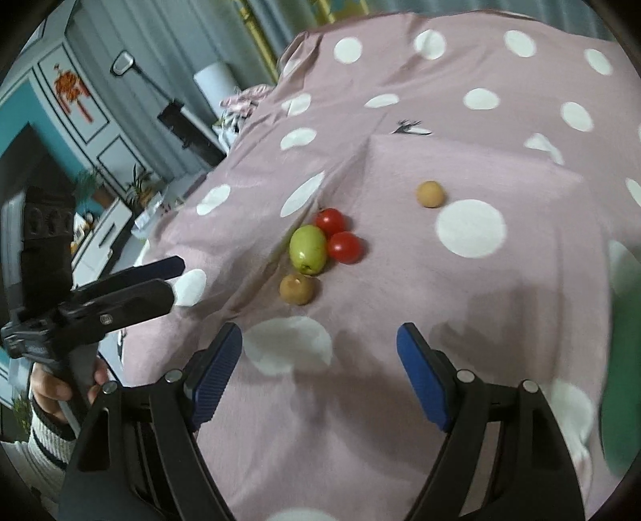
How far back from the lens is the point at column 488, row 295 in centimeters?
~15.4 cm.

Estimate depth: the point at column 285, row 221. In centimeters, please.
~24.9 cm.

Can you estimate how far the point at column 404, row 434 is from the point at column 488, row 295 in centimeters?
~11.8 cm.

